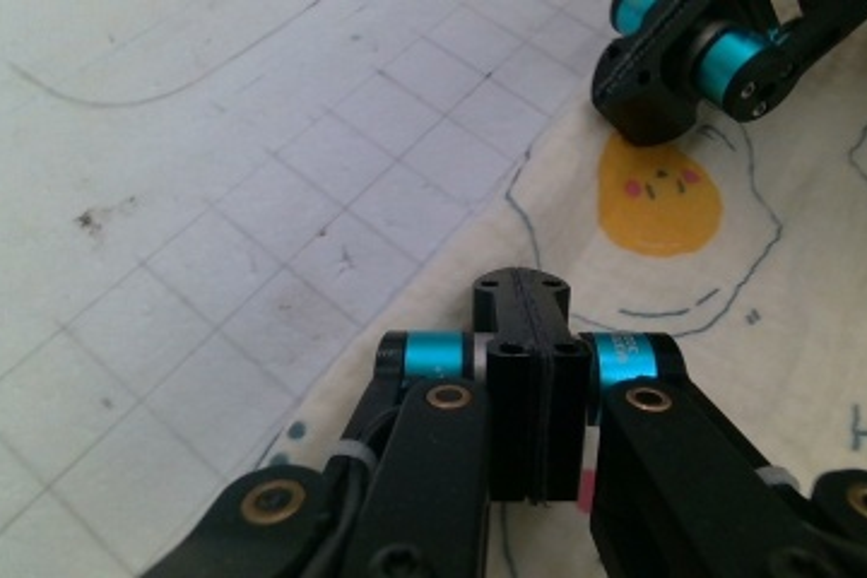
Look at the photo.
Operator: How wide is the yolk from the gripper's point of view?
1: 1.6 centimetres
2: 3.2 centimetres
Robot: 2
Operator: Estimate the camera's range to the yolk.
1: 6.7 centimetres
2: 12.8 centimetres
Robot: 2
Operator: Taking depth into account, what's the distance between the cloth located at (822, 299) and the yolk located at (658, 201)?
1: 0.5 centimetres
2: 4.7 centimetres
3: 1.1 centimetres
4: 2.2 centimetres
Robot: 2
